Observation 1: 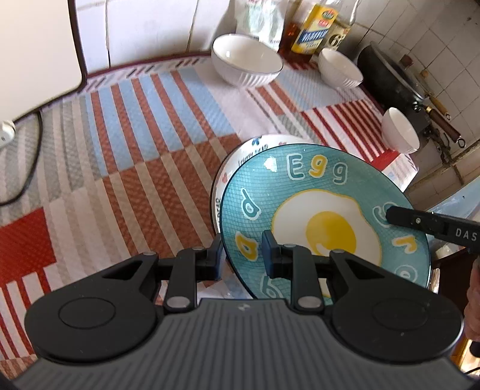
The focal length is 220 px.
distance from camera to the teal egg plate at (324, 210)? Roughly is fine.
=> around 8 inches
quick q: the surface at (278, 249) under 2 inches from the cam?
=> no
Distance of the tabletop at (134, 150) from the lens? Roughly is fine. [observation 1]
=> around 10 inches
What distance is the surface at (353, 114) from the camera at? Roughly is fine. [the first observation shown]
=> around 17 inches
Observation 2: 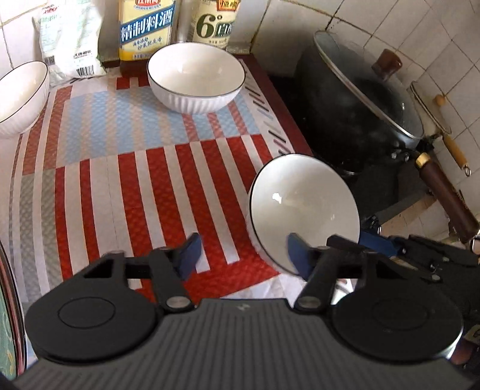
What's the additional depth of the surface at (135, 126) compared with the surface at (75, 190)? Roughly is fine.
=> around 2 inches
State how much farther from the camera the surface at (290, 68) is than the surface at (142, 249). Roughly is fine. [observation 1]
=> around 9 inches
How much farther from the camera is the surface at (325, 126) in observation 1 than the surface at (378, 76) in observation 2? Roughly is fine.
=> 4 inches
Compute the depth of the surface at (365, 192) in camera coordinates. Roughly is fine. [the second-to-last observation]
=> around 8 inches
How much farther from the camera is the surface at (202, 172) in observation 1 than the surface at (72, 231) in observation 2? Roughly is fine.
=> 4 inches
